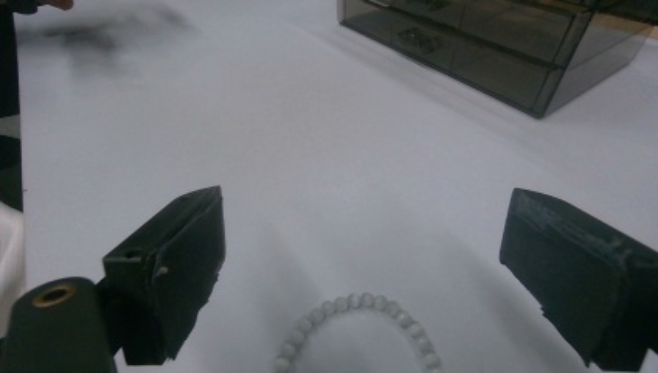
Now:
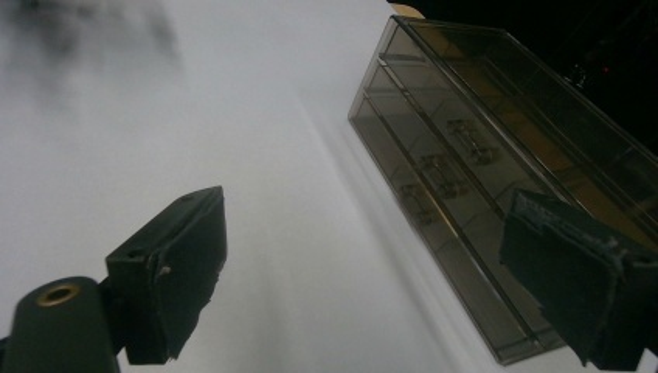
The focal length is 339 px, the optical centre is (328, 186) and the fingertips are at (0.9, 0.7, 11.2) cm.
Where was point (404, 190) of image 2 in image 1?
[403, 35]
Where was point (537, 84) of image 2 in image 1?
out of view
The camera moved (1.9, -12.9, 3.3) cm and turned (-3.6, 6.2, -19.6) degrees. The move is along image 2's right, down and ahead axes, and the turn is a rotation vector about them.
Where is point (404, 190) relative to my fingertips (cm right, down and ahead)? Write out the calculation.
Same point in image 1: (403, 35)
Lens distortion: small
With the camera's turn undone = (403, 35) rotated by (3.6, -6.2, 19.6) degrees = (417, 42)
Parallax in y = 42 − 190 = -148 px
Pixels from centre = 42 − 186 = -144 px
Depth = (focal length × move down − pixels from centre × move ahead) / parallax = (339 × (-12.9) − (-144) × 3.3) / (-148) = (-4373.1 − (-475.2)) / (-148) = -3897.9 / (-148) = 26.3 cm
Right of the camera = (x − centre x) × depth / focal length = (404 − 328) × 26.3 / 339 = 5.9 cm
Down from the camera = (y − centre y) × depth / focal length = (190 − 186) × 26.3 / 339 = 0.3 cm
Offset = (right, down, depth) − fingertips = (5.9, 0.3, 26.3) − (0.9, 0.7, 11.2) = (5.0, -0.4, 15.1) cm
Between the fingers? no
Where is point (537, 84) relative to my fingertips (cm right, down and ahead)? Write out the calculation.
Same point in image 1: out of view, so can't triangulate
Estimated depth ≈ 28.6 cm
Right of the camera ≈ 17.9 cm
Down from the camera ≈ -8.7 cm
Offset = (right, down, depth) − fingertips = (17.9, -8.7, 28.6) − (0.9, 0.7, 11.2) = (17.0, -9.4, 17.4) cm
Between the fingers? no
